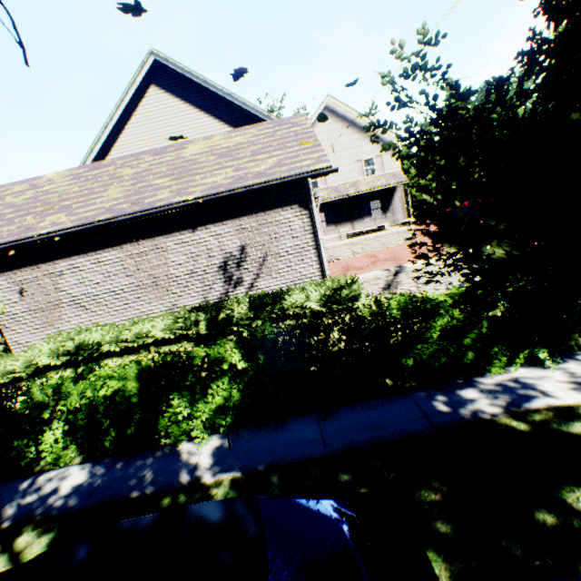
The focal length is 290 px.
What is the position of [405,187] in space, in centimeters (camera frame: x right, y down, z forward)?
(1481, -1329, 3747)

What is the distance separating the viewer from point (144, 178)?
30.2ft

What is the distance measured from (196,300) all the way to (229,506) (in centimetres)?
722

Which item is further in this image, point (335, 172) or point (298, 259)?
point (298, 259)

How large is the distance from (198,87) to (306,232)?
36.8ft

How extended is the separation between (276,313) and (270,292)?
2.82 feet

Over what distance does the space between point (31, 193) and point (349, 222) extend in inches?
844

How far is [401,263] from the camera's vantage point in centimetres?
1145

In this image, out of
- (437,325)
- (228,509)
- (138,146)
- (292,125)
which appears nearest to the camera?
(228,509)

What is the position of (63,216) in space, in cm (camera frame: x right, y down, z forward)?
(-665, -216, 850)

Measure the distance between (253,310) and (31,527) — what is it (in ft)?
18.7

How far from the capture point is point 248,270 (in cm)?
882

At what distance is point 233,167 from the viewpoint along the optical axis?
8.77 metres

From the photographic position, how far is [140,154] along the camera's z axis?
1031cm

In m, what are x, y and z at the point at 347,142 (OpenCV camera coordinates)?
(4.76, -12.38, 24.38)

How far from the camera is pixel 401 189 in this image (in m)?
25.3

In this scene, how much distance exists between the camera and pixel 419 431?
4.61 metres

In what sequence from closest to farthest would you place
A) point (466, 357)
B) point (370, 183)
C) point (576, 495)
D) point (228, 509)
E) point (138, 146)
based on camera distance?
point (228, 509), point (576, 495), point (466, 357), point (138, 146), point (370, 183)

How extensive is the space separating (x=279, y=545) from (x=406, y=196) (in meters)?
42.0

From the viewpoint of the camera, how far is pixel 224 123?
14703 millimetres

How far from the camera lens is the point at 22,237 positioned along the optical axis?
26.8 feet

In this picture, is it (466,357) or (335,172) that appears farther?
(335,172)

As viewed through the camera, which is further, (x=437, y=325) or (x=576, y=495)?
(x=437, y=325)
